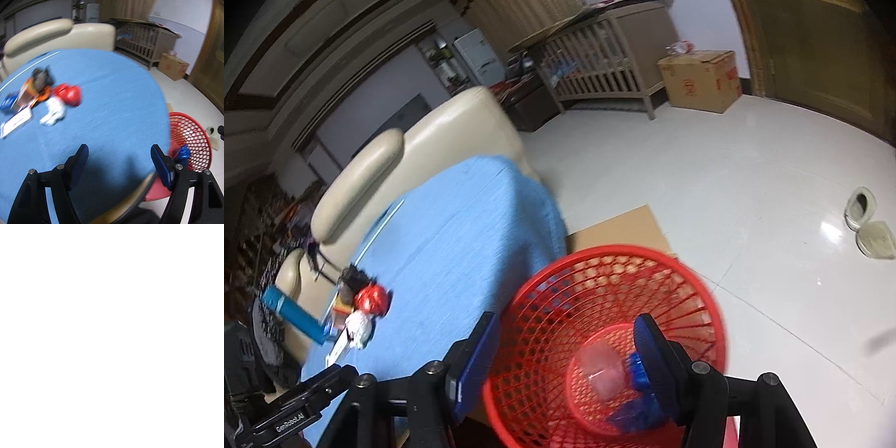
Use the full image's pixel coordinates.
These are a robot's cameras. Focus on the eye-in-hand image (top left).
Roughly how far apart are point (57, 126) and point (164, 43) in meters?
2.030

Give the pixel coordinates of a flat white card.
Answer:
(16, 122)

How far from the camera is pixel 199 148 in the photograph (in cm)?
27.3

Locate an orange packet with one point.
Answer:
[29,89]

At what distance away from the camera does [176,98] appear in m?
1.297

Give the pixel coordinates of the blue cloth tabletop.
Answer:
(101, 103)

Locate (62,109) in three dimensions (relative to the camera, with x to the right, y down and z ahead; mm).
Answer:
(-104, -6, 207)

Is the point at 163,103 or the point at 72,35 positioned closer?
the point at 163,103

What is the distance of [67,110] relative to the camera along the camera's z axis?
9.43 inches

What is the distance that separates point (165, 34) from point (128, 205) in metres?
2.030

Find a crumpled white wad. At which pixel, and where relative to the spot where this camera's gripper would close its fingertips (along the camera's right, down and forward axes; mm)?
[54, 111], offset (-126, -45, 67)

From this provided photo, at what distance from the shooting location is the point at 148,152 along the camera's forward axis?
18.2 cm

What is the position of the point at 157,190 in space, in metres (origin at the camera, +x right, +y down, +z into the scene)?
(0.153, 0.267, 0.261)

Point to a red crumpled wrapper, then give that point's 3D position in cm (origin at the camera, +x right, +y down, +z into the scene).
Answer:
[69, 94], at (-9.4, -3.8, 21.9)

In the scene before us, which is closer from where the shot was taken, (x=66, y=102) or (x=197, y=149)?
(x=66, y=102)

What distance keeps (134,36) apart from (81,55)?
1.760 m

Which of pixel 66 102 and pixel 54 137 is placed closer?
pixel 54 137

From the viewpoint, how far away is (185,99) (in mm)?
1316

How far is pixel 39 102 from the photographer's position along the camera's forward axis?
25.2cm

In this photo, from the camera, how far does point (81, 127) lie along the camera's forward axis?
0.695 feet

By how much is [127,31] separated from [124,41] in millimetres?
269

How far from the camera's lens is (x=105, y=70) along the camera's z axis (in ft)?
1.236

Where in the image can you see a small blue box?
(8, 102)
